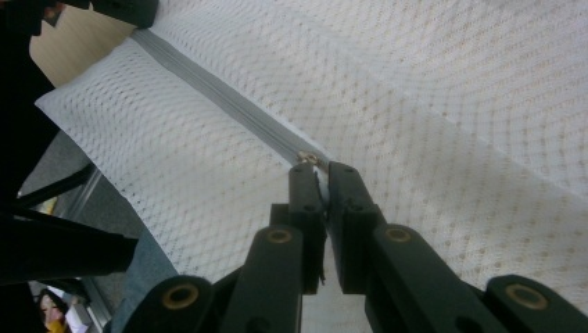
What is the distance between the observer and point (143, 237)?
26.7 cm

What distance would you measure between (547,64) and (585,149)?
0.038 metres

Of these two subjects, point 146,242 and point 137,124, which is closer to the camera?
point 137,124

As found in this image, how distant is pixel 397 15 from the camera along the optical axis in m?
0.157

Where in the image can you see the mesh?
[444,104]

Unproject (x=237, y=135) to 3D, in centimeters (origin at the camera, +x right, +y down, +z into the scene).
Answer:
(-3.3, -1.8, 17.8)

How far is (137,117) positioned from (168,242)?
0.270 feet

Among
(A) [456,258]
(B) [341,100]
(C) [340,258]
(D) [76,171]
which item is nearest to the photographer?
(C) [340,258]

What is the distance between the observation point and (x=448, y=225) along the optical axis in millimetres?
134

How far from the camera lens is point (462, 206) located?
0.133 m

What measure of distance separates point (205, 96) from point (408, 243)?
16.6 cm

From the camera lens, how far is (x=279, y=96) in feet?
0.582

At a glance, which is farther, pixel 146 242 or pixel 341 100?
pixel 146 242

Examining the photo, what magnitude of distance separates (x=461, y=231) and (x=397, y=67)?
8.4cm

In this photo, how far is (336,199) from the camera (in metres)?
0.088

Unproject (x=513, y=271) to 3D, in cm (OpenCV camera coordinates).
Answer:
(8.9, 4.3, 12.1)

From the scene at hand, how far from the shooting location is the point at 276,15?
0.619ft

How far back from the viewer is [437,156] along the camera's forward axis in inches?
5.53
